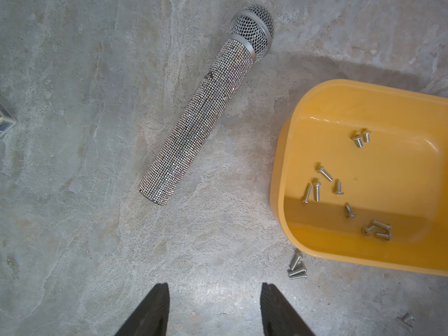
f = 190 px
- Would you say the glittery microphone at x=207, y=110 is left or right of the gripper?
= left
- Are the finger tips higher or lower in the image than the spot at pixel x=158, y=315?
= higher
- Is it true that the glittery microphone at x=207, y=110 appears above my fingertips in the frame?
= yes
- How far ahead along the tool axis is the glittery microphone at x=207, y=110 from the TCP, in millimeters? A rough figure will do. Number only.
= 154
